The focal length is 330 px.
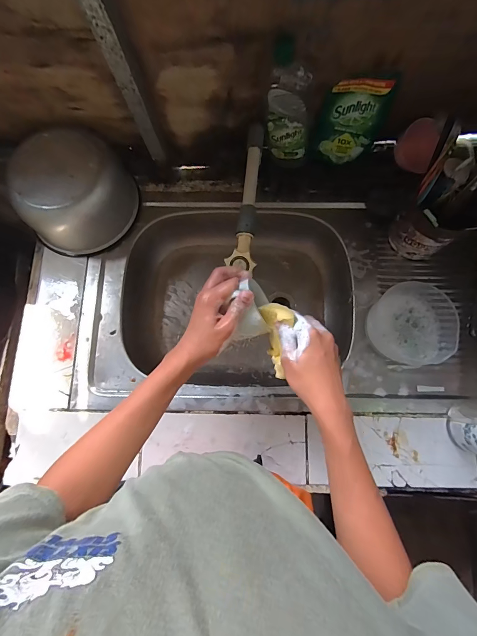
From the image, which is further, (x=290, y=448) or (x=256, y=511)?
(x=290, y=448)

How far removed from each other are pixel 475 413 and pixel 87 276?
0.79 meters

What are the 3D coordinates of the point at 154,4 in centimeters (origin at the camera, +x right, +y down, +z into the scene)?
(-10.8, -40.4, 41.9)

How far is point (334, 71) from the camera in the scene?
524 mm

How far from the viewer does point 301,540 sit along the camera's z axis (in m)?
0.24

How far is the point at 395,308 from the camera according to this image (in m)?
0.62

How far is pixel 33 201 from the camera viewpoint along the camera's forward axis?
56.5 cm

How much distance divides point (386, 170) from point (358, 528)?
0.68 m

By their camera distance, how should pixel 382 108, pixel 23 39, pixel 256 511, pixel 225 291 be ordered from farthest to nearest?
pixel 382 108 → pixel 23 39 → pixel 225 291 → pixel 256 511

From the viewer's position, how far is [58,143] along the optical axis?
1.925 ft

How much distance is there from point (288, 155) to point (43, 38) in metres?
0.43

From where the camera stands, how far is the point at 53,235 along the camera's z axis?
0.62 meters

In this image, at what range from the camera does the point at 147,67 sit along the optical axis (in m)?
0.51

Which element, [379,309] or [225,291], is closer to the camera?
[225,291]

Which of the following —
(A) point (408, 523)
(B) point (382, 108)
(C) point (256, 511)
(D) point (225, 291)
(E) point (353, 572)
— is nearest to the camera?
(E) point (353, 572)

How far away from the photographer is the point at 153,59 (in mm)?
497

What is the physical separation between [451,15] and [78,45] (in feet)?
1.76

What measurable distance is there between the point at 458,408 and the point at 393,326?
18.5cm

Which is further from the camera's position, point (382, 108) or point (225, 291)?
point (382, 108)

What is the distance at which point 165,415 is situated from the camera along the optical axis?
0.60m

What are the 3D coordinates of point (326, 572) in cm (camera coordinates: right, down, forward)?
(5.8, 16.6, 21.2)

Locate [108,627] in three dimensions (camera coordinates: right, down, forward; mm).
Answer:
(-59, 142, 149)

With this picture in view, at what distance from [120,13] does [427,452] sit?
82.4 cm
